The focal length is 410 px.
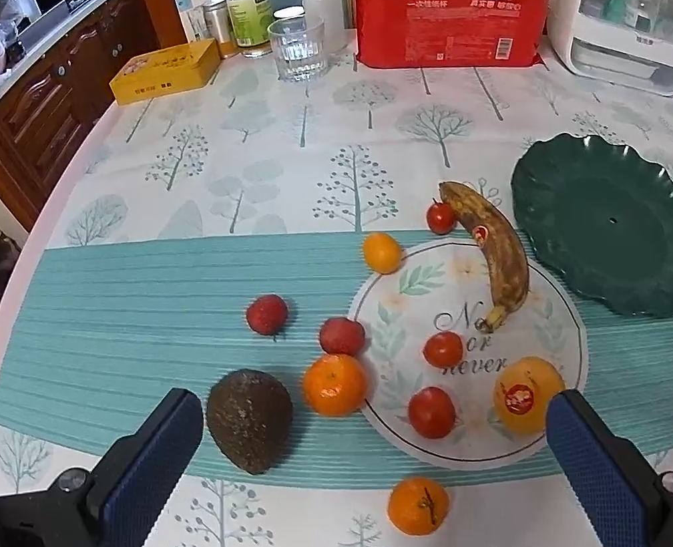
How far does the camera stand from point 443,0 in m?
0.447

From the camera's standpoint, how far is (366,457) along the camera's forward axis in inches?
10.75

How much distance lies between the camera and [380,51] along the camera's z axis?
0.530m

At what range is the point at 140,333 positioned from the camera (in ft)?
1.153

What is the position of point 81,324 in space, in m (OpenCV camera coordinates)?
(-0.266, 0.051, 0.365)

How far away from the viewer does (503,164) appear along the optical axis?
16.58 inches

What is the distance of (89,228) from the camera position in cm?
44.3

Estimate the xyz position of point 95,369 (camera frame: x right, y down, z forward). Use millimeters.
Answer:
(-230, 89, 335)

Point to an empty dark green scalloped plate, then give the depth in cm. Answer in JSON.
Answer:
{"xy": [613, 242], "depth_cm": 33.8}

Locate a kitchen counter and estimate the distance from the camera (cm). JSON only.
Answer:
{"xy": [67, 26], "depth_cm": 117.6}

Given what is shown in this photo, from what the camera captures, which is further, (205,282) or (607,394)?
(205,282)

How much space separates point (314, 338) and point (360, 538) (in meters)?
0.161

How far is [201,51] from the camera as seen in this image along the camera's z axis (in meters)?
0.582

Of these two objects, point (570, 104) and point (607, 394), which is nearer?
point (607, 394)

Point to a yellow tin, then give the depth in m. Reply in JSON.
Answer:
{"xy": [167, 71], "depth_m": 0.570}

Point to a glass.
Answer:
(299,49)

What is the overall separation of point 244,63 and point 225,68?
34 mm

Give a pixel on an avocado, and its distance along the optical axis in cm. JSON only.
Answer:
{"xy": [250, 419], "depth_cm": 24.5}

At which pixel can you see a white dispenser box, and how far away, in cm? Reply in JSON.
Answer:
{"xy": [636, 15], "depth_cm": 40.3}

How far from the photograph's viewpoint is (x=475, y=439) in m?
0.269

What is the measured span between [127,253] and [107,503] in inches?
15.65

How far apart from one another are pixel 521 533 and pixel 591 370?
0.474 ft
